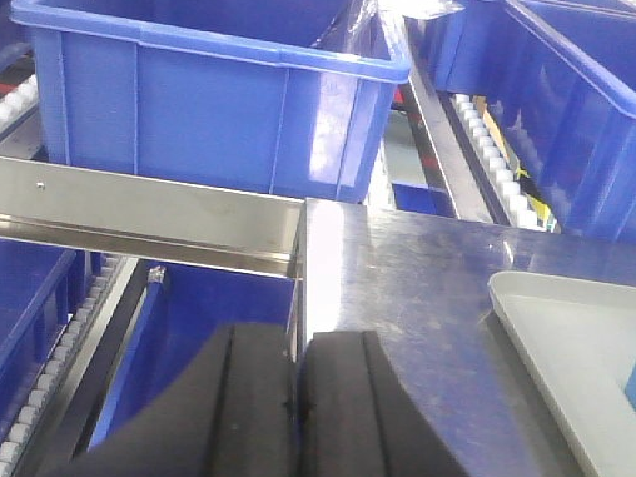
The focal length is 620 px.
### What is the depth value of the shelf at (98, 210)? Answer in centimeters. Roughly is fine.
Roughly 62 centimeters.

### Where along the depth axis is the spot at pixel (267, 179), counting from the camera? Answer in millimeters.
Roughly 612 millimeters.

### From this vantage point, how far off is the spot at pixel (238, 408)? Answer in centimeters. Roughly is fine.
Roughly 9 centimeters.

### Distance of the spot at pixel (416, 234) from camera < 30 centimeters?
No.

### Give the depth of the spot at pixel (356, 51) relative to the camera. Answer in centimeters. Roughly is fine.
Roughly 75 centimeters.

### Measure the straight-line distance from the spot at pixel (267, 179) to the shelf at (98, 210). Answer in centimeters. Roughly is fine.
Roughly 18 centimeters.

